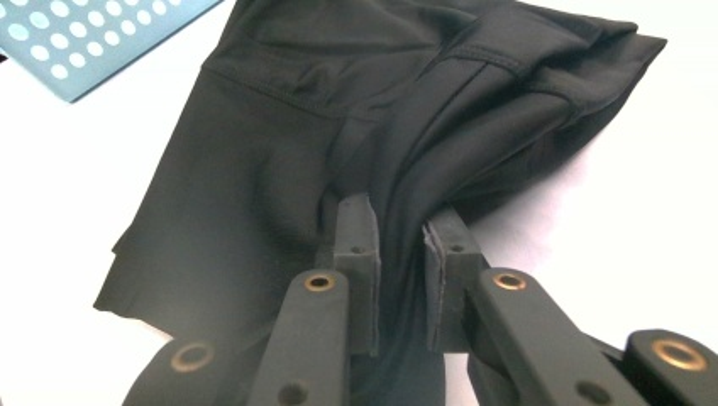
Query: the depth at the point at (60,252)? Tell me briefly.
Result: Around 19.8 centimeters.
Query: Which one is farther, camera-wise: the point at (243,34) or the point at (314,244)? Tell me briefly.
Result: The point at (243,34) is further.
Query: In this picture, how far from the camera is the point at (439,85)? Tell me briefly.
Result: 10.9 centimeters, roughly.
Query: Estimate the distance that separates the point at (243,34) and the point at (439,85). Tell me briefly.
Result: Close to 15.5 centimeters.
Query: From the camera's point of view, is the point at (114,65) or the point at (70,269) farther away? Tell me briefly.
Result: I'd go with the point at (114,65).
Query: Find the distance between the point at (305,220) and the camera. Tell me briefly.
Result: The point at (305,220) sits about 15.9 centimeters away.
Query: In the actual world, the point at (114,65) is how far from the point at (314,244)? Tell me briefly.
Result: Roughly 25.7 centimeters in a straight line.
